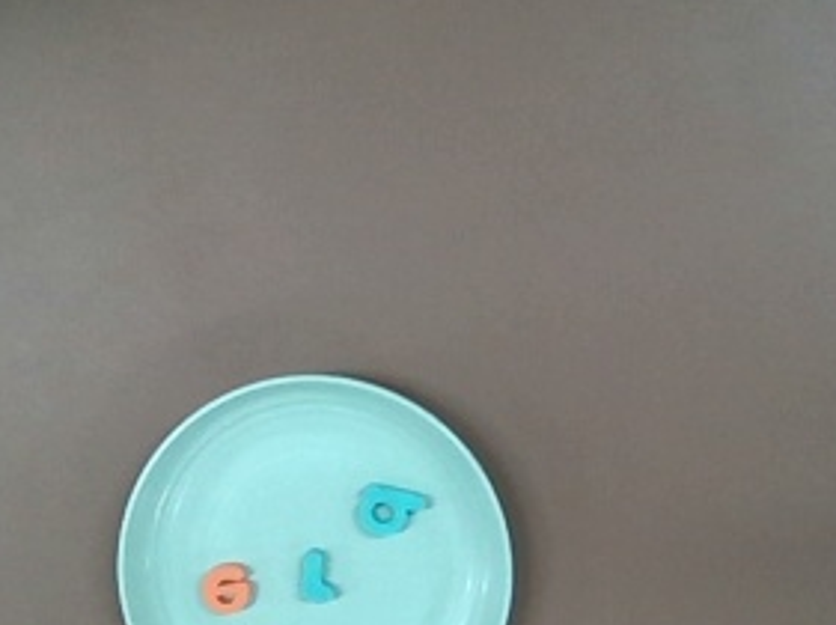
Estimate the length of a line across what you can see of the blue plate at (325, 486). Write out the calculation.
True size ≈ 19.8 cm
Opposite edges: (120, 569), (510, 569)
Size in the image = 510 - 120 = 390 px
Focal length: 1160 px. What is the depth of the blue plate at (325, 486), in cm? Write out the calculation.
Depth = focal length × true size / size in the image = 1160 × 19.8 / 390 = 58.9 cm
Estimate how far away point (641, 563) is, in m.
0.59
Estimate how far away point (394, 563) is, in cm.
59.3
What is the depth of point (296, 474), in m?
0.59
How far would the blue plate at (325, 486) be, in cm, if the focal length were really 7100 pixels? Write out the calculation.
Depth = focal length × true size / size in the image = 7100 × 19.8 / 390 = 360.5 cm
